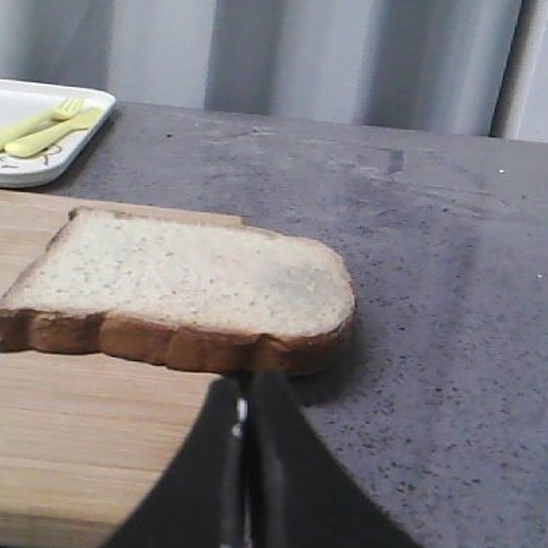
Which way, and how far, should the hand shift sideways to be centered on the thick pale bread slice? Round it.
left: 3 centimetres
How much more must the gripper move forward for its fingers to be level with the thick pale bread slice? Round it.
about 16 centimetres
